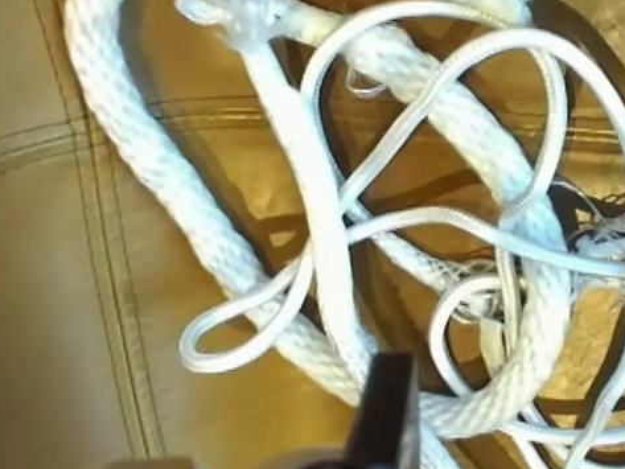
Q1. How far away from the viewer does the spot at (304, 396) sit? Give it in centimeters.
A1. Roughly 41.3 centimeters.

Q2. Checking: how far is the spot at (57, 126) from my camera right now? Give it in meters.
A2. Roughly 0.370 meters.

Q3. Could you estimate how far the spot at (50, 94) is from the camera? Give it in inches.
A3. Roughly 14.4 inches.

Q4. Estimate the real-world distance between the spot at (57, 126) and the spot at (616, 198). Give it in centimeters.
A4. Roughly 19.9 centimeters.

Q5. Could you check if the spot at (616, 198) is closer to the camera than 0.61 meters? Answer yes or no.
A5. Yes.

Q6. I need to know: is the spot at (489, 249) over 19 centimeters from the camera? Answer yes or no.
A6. Yes.

